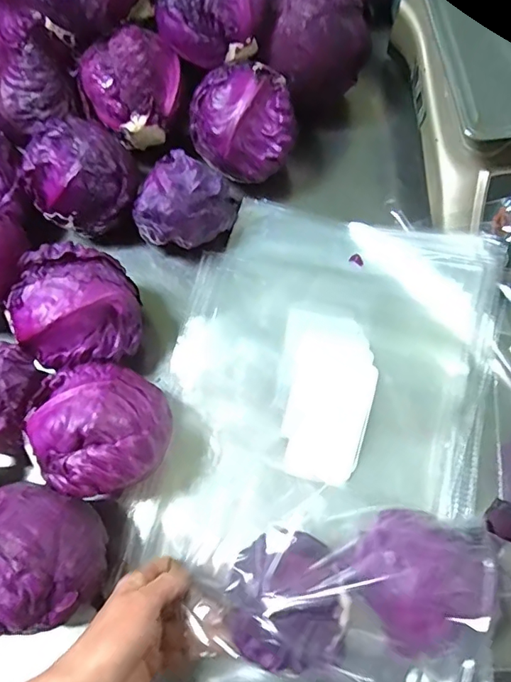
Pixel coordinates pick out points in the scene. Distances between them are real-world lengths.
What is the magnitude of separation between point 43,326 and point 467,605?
36.9cm

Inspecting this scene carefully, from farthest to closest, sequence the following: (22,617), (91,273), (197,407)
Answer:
(197,407) → (91,273) → (22,617)

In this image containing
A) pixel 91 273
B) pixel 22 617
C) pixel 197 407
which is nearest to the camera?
pixel 22 617

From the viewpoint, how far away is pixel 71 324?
0.41 meters

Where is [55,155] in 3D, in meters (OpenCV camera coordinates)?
(-0.179, -0.165, 0.453)

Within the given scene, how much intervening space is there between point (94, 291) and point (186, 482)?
0.18 meters

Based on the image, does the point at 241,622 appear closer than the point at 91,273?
Yes

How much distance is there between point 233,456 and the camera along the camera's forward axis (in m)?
0.45

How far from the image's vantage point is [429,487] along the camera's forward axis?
1.428 ft

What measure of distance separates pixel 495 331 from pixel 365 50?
316 mm

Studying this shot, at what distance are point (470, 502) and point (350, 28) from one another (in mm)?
468

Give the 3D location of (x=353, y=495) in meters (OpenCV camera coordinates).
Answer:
(0.086, 0.137, 0.434)

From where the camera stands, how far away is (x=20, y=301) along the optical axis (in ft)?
1.35

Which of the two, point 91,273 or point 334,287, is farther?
point 334,287

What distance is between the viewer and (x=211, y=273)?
0.50m

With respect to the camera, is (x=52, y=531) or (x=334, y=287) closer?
(x=52, y=531)

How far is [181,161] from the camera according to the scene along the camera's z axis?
47.4cm

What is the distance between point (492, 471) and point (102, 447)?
33.8 centimetres

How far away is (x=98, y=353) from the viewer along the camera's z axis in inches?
16.65

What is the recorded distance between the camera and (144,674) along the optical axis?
32.9 cm

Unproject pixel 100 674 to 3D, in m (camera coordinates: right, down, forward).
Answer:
(-0.095, 0.205, 0.299)

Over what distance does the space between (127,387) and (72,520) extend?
0.10 metres

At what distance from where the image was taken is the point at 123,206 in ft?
1.60
